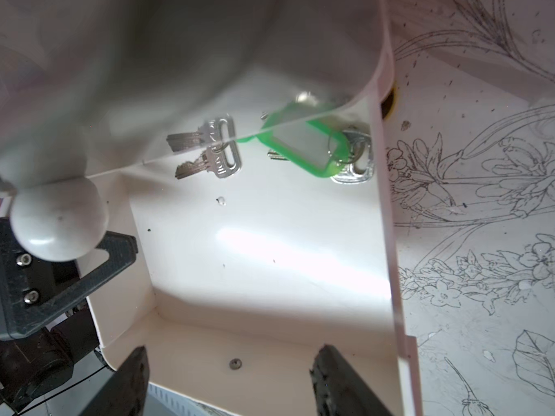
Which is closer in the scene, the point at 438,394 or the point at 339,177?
the point at 339,177

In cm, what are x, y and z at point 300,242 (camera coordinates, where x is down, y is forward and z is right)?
(2.0, 17.4, 1.3)

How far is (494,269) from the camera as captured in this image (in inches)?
8.18

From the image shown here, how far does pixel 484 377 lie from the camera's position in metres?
0.228

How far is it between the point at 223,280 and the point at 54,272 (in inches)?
4.17

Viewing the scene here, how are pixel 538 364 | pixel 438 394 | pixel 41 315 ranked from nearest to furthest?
pixel 41 315 < pixel 538 364 < pixel 438 394

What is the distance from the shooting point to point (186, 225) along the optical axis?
0.196m

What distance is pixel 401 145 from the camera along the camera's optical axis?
208 mm

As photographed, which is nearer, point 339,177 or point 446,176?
point 339,177

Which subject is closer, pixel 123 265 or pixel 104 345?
pixel 123 265

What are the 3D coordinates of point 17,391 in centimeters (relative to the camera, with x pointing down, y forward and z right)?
(19.8, 27.3, -29.9)

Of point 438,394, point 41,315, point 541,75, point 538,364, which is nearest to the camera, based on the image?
point 41,315

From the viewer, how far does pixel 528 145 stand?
0.185 metres

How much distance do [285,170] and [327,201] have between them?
0.029m

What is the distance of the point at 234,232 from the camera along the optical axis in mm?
186

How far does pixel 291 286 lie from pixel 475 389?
0.165 m

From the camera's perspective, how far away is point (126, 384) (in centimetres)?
7.1

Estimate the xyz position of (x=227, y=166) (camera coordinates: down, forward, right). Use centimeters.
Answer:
(-2.5, 17.2, -3.3)

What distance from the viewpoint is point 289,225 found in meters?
0.173

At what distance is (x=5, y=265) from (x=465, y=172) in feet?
0.891

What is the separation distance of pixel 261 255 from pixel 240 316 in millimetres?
52

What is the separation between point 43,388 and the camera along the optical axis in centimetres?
29.9

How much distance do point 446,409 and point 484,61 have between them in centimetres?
23.9
